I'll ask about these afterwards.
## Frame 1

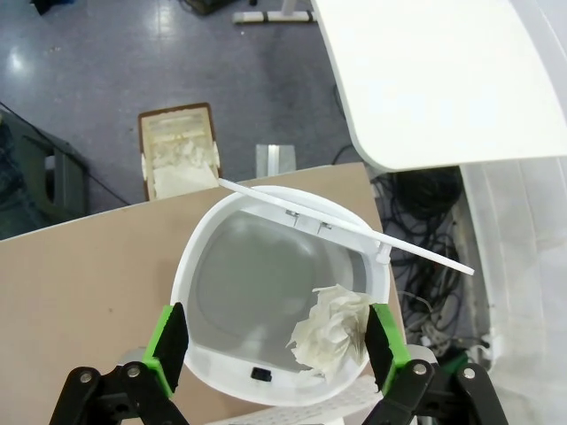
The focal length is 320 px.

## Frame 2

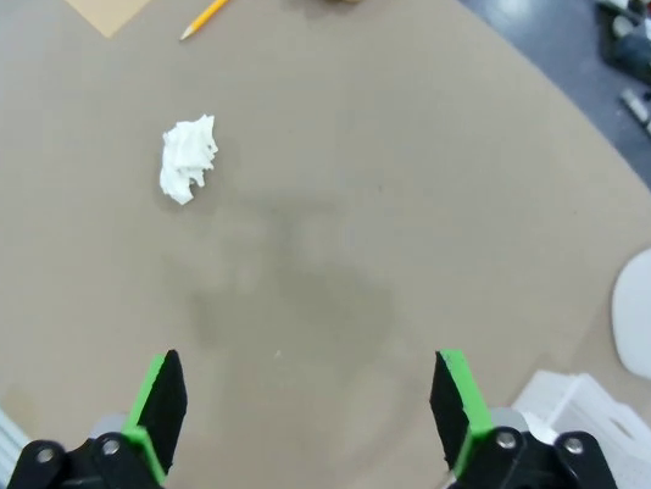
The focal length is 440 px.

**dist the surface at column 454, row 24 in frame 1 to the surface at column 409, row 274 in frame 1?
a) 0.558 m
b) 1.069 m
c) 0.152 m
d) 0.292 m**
b

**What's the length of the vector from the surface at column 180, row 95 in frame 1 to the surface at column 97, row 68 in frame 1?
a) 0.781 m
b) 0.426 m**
b

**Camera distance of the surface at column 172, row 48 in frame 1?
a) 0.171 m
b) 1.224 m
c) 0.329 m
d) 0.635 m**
b

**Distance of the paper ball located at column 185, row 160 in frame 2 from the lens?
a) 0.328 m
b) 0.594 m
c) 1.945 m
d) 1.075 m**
a

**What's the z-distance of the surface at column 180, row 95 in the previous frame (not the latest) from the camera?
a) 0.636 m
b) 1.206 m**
b

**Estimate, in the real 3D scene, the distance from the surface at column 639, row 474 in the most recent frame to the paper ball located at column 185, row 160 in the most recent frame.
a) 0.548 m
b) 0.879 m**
a

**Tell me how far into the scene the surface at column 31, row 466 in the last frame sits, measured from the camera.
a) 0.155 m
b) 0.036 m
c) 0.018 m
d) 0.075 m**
d

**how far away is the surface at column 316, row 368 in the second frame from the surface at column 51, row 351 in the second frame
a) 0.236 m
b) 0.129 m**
a

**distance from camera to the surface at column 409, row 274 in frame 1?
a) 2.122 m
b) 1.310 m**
b

